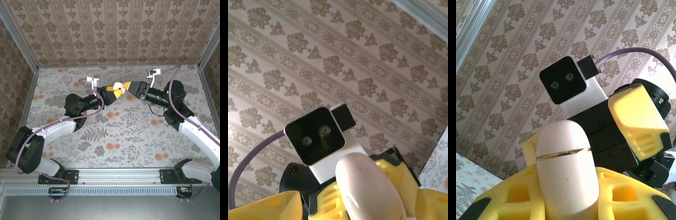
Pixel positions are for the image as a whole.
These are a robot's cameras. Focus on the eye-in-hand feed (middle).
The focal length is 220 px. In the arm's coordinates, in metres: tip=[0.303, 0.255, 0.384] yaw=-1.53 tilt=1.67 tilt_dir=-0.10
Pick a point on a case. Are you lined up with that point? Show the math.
Case: pixel (372, 201)
Spot straight below the gripper: (361, 201)
Offset right in the picture ≈ 0.004 m
Offset up in the picture ≈ -0.001 m
Picture right, in the arm's axes = (cos(yaw), sin(yaw)) = (cos(-1.53), sin(-1.53)) = (0.041, -0.999)
Picture up, in the arm's axes = (-sin(yaw), cos(yaw)) = (0.999, 0.041)
Move = offset right · picture right + offset up · picture up = 0.004 · (0.041, -0.999) + (-0.001) · (0.999, 0.041) = (-0.001, -0.004) m
Goal = tip + move = (0.303, 0.255) + (-0.001, -0.004) = (0.302, 0.251) m
Length of the move = √((-0.001)² + (-0.004)²) = 0.004 m
Lined up (within 0.02 m)? 0.004 < 0.02, so yes
